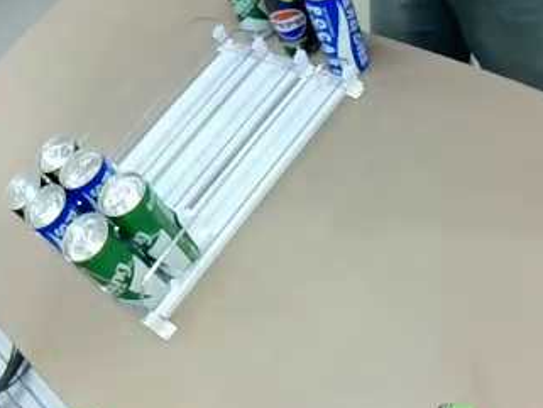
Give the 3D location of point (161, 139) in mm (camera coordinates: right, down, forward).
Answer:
(-144, -85, 797)

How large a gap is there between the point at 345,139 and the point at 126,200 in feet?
0.88

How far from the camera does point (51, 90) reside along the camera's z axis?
966 millimetres

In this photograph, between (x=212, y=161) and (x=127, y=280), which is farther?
(x=212, y=161)

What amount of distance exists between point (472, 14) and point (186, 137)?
1.437ft

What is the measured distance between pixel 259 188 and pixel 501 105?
0.29 metres

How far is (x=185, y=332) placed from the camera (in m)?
0.64

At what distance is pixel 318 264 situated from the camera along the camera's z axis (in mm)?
629

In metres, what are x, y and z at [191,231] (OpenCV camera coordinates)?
(-0.091, 0.031, 0.698)

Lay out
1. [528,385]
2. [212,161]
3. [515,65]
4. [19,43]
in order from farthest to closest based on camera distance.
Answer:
[19,43] > [515,65] > [212,161] > [528,385]

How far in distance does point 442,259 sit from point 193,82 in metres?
0.44

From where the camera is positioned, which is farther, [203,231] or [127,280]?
[203,231]

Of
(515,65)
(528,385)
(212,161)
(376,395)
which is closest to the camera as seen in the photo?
(528,385)

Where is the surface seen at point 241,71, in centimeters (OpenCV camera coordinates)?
(-4.1, -17.8, 81.8)

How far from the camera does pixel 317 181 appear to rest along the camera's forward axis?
68.4 cm

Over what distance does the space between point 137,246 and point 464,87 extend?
41.0 cm

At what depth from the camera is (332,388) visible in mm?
553

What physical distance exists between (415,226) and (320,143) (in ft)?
0.53

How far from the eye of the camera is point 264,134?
0.74m

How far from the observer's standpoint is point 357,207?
2.135ft

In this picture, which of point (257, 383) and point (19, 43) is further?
point (19, 43)

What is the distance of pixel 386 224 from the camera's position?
2.056 feet

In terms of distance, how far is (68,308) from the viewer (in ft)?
2.33
